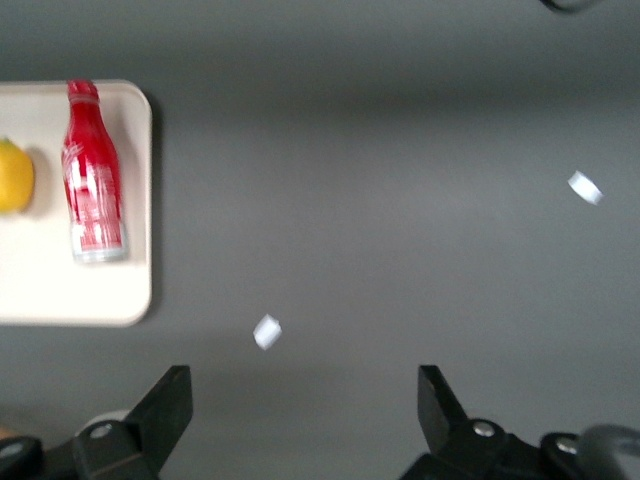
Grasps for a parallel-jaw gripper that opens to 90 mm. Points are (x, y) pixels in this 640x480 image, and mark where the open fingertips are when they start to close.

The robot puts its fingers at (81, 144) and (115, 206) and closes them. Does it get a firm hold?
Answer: No

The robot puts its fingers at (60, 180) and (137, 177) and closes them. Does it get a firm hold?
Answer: Yes

